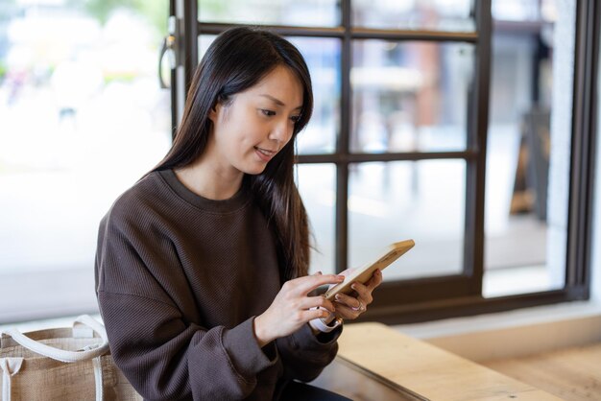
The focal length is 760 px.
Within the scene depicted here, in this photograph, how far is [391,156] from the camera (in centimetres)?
228

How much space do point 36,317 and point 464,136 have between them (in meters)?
1.84

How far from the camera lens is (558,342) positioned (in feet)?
8.20

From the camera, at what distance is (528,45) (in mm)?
8477

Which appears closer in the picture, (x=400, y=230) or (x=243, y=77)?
(x=243, y=77)

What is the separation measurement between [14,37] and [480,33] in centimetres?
305

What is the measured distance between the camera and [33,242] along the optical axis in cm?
443

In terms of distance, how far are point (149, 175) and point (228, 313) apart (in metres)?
0.28

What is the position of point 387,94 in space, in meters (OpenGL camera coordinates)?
(0.78, 0.96, -6.89)

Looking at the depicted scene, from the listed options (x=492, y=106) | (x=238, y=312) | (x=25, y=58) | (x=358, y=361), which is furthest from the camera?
(x=492, y=106)

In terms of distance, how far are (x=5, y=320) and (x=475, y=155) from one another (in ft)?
6.35

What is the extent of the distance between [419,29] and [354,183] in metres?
3.16

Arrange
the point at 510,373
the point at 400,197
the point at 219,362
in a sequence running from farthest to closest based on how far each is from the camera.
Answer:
the point at 400,197, the point at 510,373, the point at 219,362

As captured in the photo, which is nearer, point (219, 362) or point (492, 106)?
point (219, 362)

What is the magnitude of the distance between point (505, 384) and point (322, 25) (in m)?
1.12

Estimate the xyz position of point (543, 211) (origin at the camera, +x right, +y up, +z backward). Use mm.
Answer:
(1822, -83, -5723)

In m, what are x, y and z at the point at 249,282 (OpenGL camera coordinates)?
(-0.10, -0.15, -1.44)

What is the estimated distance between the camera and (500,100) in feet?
28.3

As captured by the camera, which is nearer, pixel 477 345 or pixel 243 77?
pixel 243 77

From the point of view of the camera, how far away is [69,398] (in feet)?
4.37

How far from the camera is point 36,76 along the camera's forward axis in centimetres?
473

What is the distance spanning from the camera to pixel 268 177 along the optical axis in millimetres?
1490

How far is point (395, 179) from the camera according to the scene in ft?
20.5
